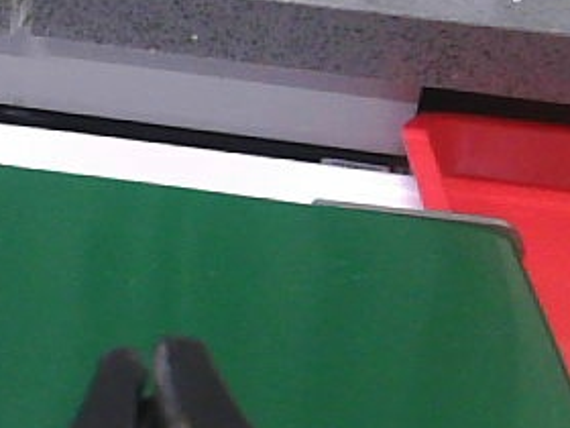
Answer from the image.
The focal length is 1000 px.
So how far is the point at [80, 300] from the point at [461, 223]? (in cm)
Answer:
approx. 15.4 cm
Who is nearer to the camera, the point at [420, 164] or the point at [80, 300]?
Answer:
the point at [80, 300]
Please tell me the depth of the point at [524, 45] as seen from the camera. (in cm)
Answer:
approx. 52.8 cm
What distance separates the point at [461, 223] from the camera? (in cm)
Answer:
approx. 39.2 cm
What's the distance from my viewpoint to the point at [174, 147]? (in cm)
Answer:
approx. 56.6 cm
